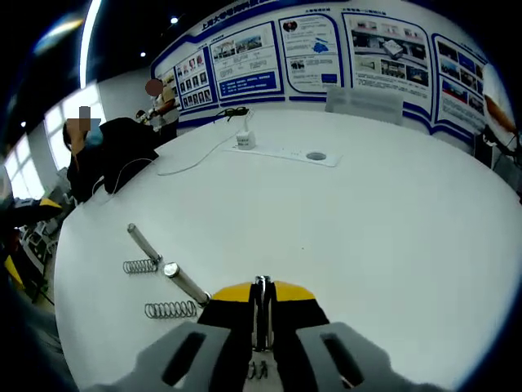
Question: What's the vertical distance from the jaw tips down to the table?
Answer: 1.8 centimetres.

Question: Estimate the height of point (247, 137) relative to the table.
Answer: 3.5 centimetres.

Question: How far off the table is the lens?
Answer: 14.3 centimetres.

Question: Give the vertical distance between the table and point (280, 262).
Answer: 0.0 centimetres.

